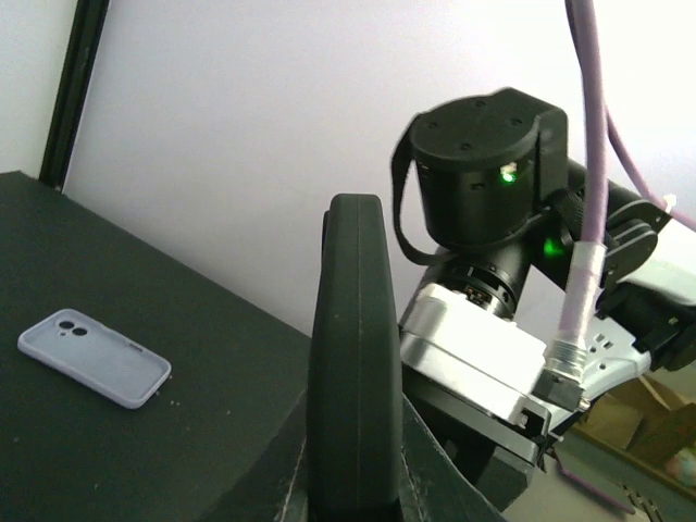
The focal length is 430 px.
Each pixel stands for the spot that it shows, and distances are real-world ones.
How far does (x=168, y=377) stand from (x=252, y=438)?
128mm

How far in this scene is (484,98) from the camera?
0.23 m

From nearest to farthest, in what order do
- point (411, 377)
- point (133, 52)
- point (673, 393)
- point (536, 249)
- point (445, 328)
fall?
point (445, 328) → point (411, 377) → point (536, 249) → point (133, 52) → point (673, 393)

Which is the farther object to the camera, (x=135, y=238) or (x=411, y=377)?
(x=135, y=238)

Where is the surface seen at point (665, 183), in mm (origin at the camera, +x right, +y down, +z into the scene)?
(451, -116, 604)

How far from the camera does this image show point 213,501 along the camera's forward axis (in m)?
0.42

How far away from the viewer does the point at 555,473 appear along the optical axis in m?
0.75

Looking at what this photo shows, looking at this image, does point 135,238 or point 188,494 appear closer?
point 188,494

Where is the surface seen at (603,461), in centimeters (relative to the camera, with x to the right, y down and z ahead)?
(154.7, 120.4, 257.3)

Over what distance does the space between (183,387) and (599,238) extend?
49.5 cm

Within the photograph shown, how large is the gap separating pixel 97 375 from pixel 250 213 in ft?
1.16

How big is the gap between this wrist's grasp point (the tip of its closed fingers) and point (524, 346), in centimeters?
6.6

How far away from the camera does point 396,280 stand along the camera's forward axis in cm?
72.4

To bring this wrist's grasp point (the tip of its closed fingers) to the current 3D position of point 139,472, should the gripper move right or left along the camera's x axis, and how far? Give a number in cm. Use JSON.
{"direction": "left", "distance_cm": 20.4}

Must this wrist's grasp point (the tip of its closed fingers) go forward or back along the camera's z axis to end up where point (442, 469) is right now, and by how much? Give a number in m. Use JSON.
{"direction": "back", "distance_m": 0.036}

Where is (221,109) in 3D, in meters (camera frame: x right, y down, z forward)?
(-0.205, -0.249, 0.683)

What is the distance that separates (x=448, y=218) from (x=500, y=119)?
0.05 metres

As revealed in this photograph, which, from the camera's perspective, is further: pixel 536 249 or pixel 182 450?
pixel 182 450

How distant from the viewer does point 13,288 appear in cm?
51.6

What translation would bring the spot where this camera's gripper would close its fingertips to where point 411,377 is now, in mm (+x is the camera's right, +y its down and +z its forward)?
(27, 17, 91)

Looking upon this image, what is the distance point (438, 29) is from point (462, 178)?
497 millimetres

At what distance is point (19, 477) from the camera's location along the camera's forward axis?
1.177ft

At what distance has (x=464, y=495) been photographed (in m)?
0.05

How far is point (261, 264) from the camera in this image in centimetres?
75.4

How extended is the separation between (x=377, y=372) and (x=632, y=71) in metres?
0.68

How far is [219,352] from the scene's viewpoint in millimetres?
598

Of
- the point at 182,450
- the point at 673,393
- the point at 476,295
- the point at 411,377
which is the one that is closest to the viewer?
the point at 411,377
